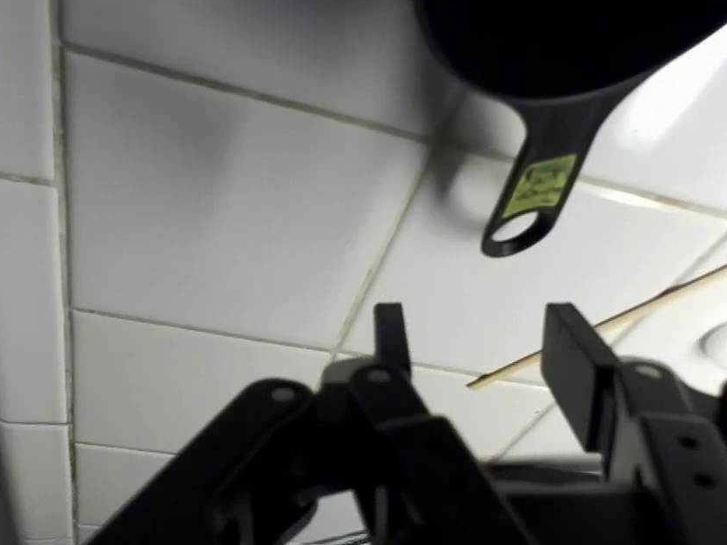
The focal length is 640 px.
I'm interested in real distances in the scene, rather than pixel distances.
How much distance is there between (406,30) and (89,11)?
79mm

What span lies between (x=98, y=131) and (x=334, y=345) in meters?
0.128

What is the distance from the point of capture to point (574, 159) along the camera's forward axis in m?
0.177

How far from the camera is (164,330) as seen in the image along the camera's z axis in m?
0.257

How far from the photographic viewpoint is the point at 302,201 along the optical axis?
207mm

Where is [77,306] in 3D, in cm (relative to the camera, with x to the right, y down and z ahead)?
(-10.9, 1.3, 24.3)

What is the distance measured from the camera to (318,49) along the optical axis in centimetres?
16.6

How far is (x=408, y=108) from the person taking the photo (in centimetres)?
18.1

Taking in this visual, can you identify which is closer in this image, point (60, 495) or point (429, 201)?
point (429, 201)

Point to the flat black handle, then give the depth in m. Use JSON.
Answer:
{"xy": [557, 137], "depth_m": 0.169}

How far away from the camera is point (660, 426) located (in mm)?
101

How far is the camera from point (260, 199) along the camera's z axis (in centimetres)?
20.5

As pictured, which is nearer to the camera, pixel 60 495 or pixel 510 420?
pixel 510 420

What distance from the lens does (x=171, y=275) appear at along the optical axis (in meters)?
0.232

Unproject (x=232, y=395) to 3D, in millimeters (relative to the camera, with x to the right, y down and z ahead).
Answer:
(-60, 57, 296)

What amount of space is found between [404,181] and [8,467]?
11.13 inches

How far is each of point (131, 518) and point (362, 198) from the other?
135 mm

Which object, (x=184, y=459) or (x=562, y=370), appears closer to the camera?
(x=184, y=459)
